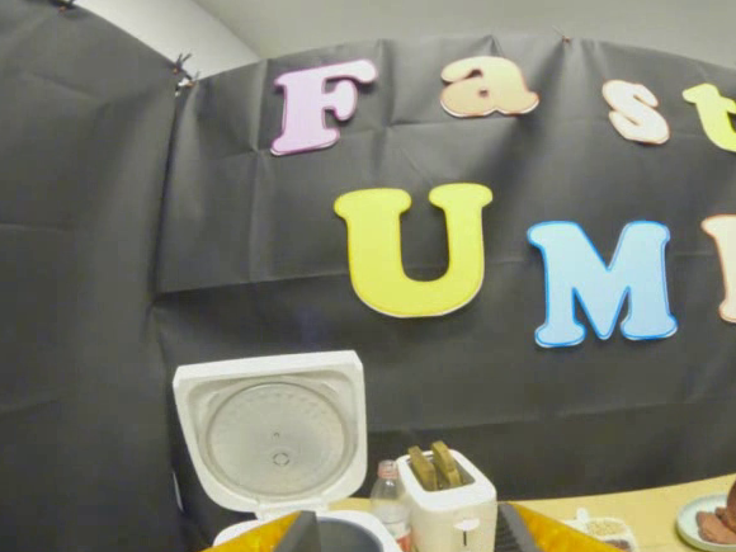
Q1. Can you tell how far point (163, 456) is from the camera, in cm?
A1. 88.2 cm

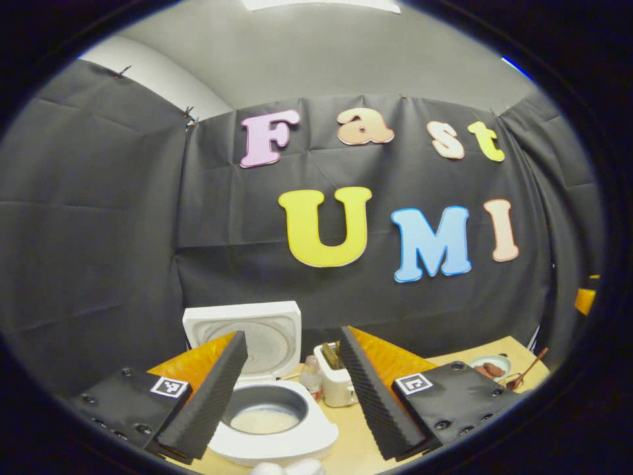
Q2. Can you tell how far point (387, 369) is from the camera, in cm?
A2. 8.4 cm

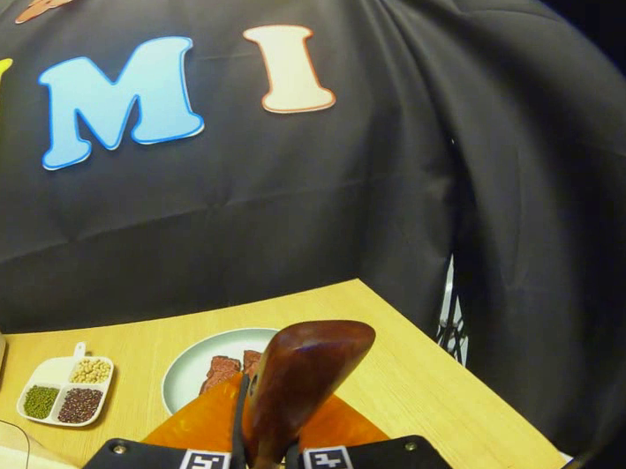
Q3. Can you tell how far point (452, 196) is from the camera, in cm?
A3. 61.1 cm

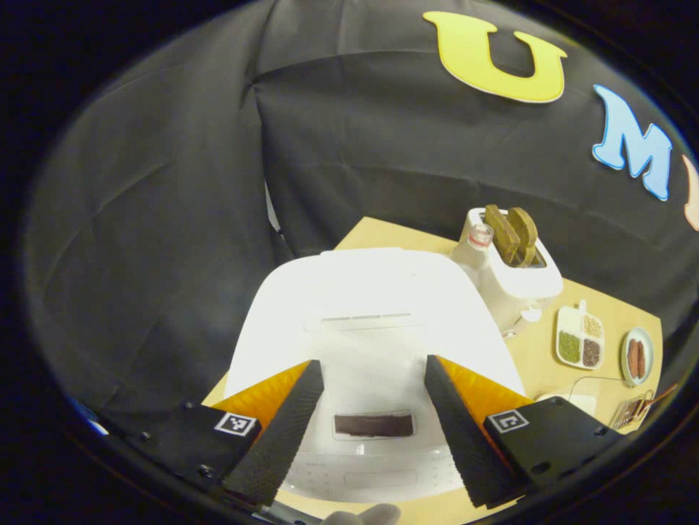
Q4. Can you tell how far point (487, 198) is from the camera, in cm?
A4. 52.5 cm

